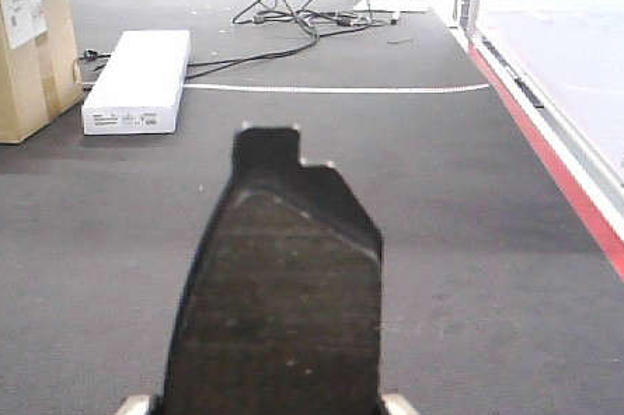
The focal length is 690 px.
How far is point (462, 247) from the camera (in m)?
0.74
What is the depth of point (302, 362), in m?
0.12
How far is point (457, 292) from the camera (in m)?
0.66
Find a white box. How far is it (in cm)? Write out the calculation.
Position in the image: (133, 98)
Edge pixels: (96, 82), (182, 82)
Span in pixels = 182 - 96 = 86 px
Physical span: about 14.4 cm
Depth = focal length * physical span / span in pixels = 690 * 14.4 / 86 = 115.5 cm
